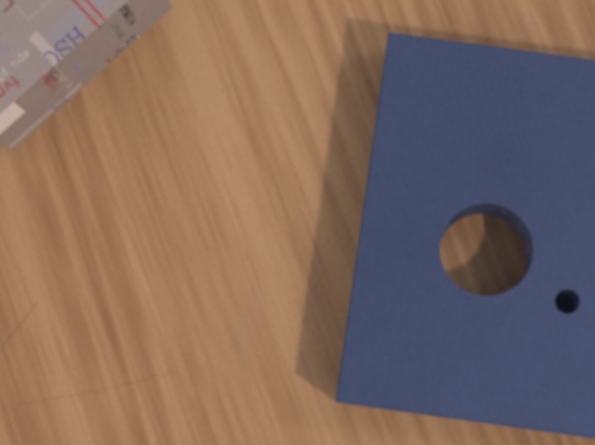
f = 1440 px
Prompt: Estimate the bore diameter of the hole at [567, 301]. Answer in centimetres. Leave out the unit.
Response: 0.7

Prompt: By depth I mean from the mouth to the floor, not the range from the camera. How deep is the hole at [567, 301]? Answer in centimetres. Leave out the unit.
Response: 1.2

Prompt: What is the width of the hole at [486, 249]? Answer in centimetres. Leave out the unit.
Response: 2.5

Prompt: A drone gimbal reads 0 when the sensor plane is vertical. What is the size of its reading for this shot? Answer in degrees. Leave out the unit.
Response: 81

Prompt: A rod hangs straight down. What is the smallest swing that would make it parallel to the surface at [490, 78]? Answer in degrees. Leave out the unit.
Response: 90

